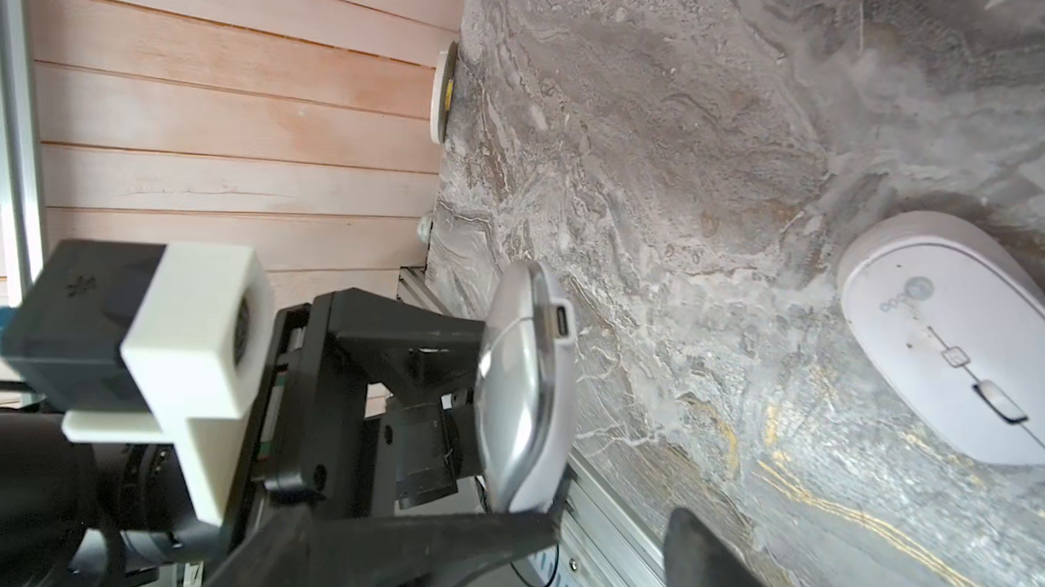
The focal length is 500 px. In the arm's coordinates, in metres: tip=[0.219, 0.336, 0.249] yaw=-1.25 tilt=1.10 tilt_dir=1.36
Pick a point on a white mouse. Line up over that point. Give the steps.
White mouse: pixel (966, 338)
Going straight down, the gripper lands at: (935, 387)
Error right in the picture ≈ 0.010 m
Error up in the picture ≈ 0.021 m
Picture right, in the arm's axes = (cos(yaw), sin(yaw)) = (cos(-1.25), sin(-1.25)) = (0.315, -0.949)
Picture up, in the arm's axes = (-sin(yaw), cos(yaw)) = (0.949, 0.315)
Move = error right × picture right + error up × picture up = 0.010 × (0.315, -0.949) + 0.021 × (0.949, 0.315) = (0.023, -0.003) m
New position = tip + move = (0.219, 0.336) + (0.023, -0.003) = (0.242, 0.333) m
Length of the move = √(0.023² + (-0.003)²) = 0.023 m
Lined up already (within 0.02 m)? 0.023 ≥ 0.02, so no
